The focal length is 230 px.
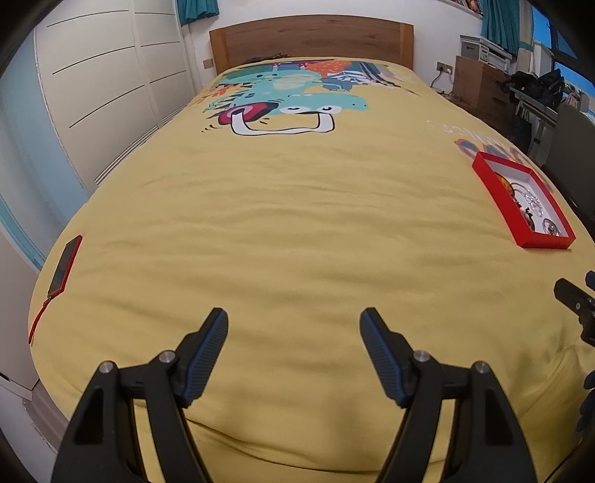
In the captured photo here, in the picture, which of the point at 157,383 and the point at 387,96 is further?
the point at 387,96

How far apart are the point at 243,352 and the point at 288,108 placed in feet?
1.994

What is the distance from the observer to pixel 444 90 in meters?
1.303

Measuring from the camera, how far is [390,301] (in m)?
0.199

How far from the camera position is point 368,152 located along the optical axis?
1.181ft

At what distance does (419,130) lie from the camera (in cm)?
42.3

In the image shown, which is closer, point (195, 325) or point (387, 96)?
point (195, 325)

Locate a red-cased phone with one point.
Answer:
(67,264)

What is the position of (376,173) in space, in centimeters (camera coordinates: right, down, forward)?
(12.7, -11.8, 32.1)

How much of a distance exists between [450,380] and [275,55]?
6.249ft

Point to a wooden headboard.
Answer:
[312,37]

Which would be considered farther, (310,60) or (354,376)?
(310,60)

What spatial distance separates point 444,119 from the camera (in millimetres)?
518

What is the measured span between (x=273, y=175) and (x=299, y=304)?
8.47 inches

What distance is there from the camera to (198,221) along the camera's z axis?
295 mm

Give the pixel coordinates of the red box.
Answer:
(543, 243)

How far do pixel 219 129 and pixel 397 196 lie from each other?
0.479m

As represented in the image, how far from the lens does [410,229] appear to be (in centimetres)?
24.9

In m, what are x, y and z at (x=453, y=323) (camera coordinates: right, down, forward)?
(0.151, 0.069, 0.170)

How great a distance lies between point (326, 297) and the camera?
0.211 metres
